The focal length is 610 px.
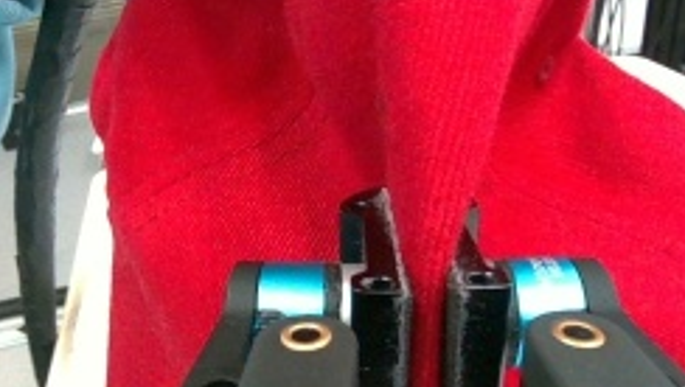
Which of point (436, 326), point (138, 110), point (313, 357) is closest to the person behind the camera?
point (313, 357)

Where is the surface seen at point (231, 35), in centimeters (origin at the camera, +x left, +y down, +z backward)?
(3.1, -4.5, -17.4)

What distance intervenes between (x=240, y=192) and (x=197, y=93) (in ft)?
0.110

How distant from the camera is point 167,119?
171 millimetres

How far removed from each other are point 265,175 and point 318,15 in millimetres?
48

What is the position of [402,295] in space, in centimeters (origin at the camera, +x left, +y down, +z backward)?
(-0.8, 1.4, -8.5)

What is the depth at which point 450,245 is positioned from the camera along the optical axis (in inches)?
3.70

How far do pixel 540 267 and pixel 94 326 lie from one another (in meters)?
0.357

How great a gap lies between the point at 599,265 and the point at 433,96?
37mm

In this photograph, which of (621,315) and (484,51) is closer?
(621,315)

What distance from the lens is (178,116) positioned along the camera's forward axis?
0.561 feet

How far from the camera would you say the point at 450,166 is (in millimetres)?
98

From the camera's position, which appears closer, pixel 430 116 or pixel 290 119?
pixel 430 116

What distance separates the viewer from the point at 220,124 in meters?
0.168

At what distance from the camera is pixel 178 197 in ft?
0.528

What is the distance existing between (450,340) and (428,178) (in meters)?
0.026

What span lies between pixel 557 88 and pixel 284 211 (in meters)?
0.087

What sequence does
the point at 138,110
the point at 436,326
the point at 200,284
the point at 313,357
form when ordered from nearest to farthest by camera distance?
the point at 313,357
the point at 436,326
the point at 200,284
the point at 138,110

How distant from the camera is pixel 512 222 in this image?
156 millimetres

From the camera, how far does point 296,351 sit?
0.225ft

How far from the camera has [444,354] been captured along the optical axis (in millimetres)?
90

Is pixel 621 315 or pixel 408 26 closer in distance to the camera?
pixel 621 315

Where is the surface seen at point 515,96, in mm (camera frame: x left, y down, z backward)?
(-49, -27, -174)
